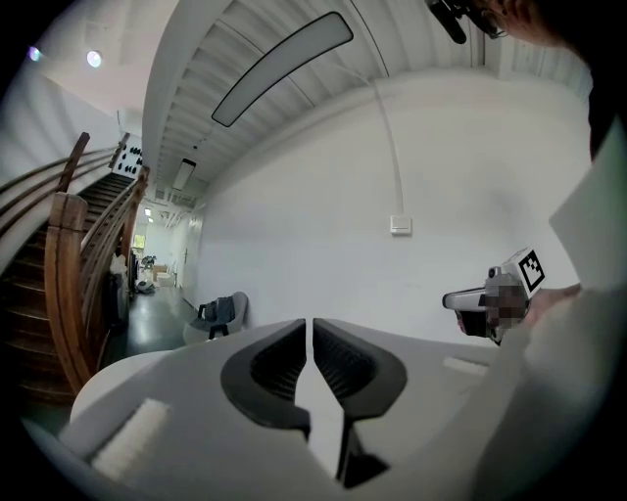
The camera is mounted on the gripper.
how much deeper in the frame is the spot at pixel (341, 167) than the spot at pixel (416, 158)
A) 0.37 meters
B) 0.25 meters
B) 0.25 meters
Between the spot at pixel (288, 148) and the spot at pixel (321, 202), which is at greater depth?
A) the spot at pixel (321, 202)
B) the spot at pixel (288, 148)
B) the spot at pixel (288, 148)
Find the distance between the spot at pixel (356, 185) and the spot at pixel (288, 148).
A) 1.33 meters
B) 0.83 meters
B) 0.83 meters
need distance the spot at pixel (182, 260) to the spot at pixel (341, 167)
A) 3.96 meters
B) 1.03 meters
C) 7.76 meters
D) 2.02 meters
A) 3.96 meters
